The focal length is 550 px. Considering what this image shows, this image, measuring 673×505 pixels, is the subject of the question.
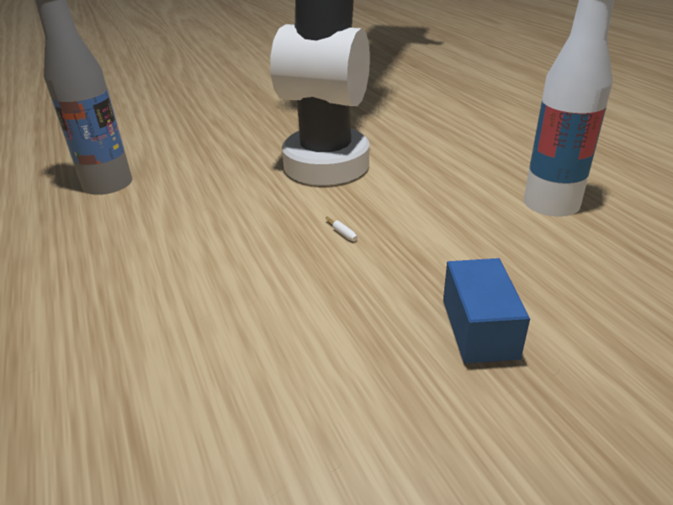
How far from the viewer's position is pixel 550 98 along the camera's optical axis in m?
0.532

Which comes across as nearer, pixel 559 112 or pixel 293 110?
pixel 559 112

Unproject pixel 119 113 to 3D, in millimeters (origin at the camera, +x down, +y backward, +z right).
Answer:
(-223, -881, -347)

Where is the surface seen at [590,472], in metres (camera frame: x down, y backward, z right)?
(0.138, -0.345, 0.160)

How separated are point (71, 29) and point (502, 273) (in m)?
0.499

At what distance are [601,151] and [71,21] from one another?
64.3 cm

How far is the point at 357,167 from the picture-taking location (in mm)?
658

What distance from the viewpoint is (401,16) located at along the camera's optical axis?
1348 mm

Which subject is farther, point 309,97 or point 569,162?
point 309,97

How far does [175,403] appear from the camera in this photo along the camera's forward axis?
0.401 meters

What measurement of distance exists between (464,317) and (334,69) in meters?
0.313

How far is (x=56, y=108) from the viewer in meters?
0.607

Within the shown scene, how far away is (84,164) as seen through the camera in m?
0.639

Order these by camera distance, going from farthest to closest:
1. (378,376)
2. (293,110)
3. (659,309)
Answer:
(293,110) → (659,309) → (378,376)

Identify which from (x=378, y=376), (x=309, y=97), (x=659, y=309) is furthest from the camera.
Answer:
(x=309, y=97)

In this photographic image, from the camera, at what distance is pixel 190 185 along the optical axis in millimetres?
673

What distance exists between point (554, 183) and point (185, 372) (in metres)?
0.405

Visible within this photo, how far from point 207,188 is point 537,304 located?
0.399 metres

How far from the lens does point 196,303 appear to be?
1.614 ft

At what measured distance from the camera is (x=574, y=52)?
19.89 inches

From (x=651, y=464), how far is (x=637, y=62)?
34.49 inches

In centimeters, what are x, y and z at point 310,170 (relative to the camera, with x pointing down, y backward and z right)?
(-9.6, -64.7, -3.1)
